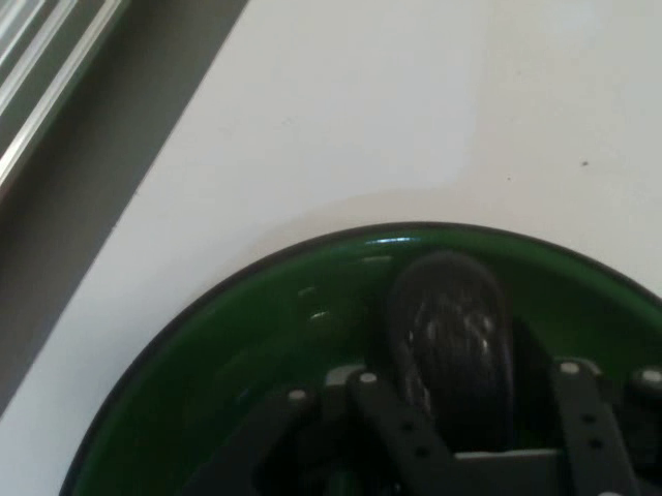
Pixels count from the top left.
* **pixel (613, 251) distance from viewpoint:** 221 mm
* **camera depth of pixel (11, 225):** 346 mm
* **more remote of pixel (587, 57) and pixel (428, 394):** Pixel (587, 57)
* **pixel (74, 392) camera range:** 238 mm
* **viewer distance to pixel (551, 55):** 246 mm
